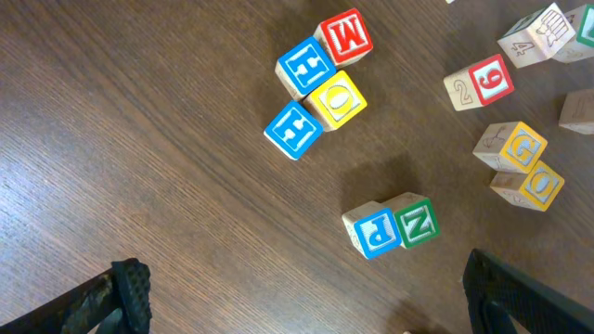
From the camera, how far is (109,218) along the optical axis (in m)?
0.221

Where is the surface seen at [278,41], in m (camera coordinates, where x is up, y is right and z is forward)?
(0.097, -0.014, 0.230)

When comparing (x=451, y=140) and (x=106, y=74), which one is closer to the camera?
(x=106, y=74)

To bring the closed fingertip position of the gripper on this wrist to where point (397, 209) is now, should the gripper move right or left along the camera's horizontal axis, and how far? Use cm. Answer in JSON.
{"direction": "right", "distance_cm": 7.4}

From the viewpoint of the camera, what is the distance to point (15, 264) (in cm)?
21.4

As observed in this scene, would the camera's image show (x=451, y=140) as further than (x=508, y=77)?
Yes

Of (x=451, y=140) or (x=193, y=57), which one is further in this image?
(x=451, y=140)

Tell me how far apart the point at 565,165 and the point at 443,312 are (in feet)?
0.565

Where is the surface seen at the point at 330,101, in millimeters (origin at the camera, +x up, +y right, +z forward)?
(45, 23, 207)

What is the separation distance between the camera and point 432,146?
25.1 centimetres

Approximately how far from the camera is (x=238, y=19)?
0.740 ft

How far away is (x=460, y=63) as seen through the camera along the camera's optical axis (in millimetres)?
251

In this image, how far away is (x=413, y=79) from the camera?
24.6 cm

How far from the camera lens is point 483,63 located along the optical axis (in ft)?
0.724

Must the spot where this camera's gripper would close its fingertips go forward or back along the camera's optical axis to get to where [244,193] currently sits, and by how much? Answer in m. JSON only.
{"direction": "forward", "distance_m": 0.137}

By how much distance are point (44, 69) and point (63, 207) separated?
0.099 m

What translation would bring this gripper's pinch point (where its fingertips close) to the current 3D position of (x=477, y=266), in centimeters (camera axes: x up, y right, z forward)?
(0.6, 5.2, -1.0)

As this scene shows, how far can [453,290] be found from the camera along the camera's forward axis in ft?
0.857

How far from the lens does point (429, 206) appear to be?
0.724 feet

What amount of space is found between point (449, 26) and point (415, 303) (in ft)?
0.773

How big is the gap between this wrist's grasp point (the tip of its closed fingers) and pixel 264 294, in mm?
161

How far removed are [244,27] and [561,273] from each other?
351mm

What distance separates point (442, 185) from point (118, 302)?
0.805 feet

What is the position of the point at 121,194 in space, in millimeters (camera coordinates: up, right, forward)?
(-20, -130, 221)

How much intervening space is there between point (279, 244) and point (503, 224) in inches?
7.80
